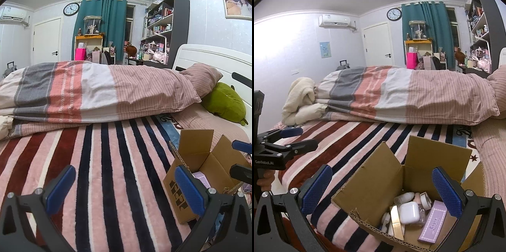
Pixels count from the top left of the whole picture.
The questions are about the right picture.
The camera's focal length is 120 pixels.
**Depth reading at the white case at [409, 212]? I need it in centimetres. Just the number.**
19.3

**What's the depth of the cardboard box at [437, 155] in this frame? I need it in centimetres. Just the number.**
20.3

**What's the as-the-crow-flies distance from the spot at [312, 201] to the cardboard box at [437, 155]? I need it in centimetres. Just the number.**
21.1

**Which of the spot at [300, 183] and the spot at [329, 204] is the camera farther from?**
spot at [300, 183]

**I need to know: is the spot at [408, 46] over 500 cm from the camera?**
No

**How far into the scene is the spot at [312, 201], counting from the camera? I need it in centimetres. Just the number.**
6.6

**Give the range difference of the spot at [316, 43] relative to the spot at [362, 94]. I need it in centimetres. Just the number.**
120.1

**Estimate depth: the spot at [283, 135]. I need it in centimetres. Just the number.**
19.3

